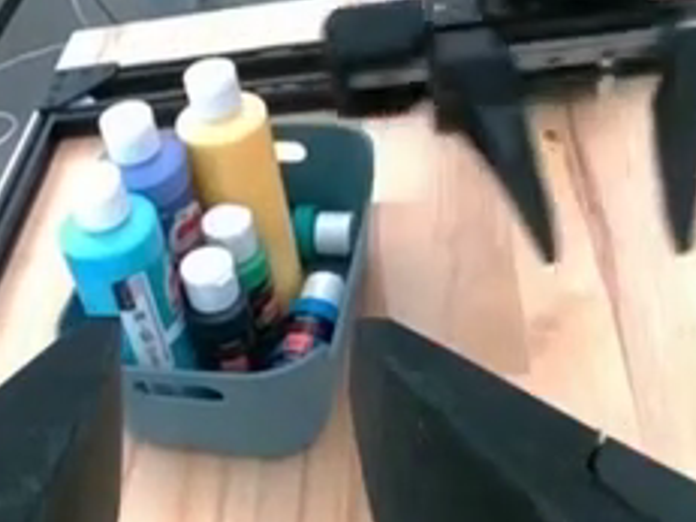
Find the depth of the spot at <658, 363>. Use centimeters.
approx. 54.2 cm
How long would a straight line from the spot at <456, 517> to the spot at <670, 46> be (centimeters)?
approx. 32.0 cm
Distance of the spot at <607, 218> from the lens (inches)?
approx. 24.8 in
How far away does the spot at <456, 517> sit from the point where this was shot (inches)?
approx. 3.2 in
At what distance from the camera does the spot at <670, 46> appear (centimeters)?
approx. 36.9 cm
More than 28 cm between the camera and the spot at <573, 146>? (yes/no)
yes
